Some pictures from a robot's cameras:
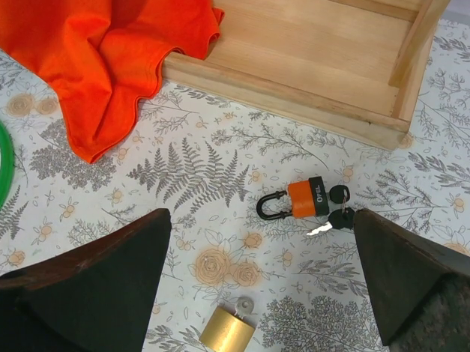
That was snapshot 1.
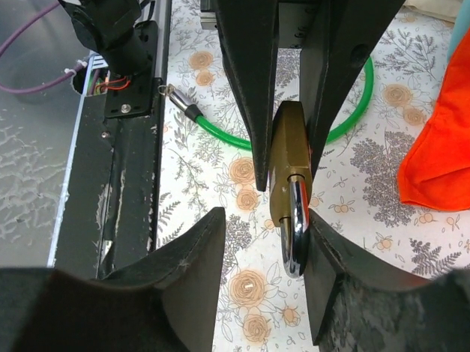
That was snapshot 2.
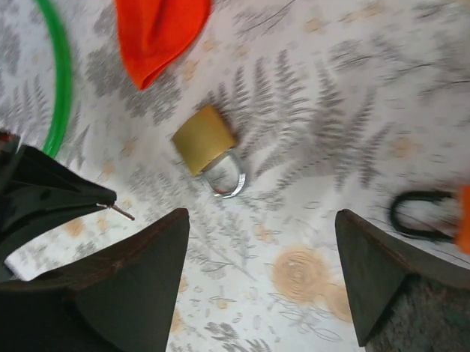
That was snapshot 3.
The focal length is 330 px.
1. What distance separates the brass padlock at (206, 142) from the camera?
255 mm
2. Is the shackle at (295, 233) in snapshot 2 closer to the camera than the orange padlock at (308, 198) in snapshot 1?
yes
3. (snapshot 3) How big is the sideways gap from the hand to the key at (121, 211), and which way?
left by 139 mm
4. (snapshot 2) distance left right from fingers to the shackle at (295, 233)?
right by 13 mm
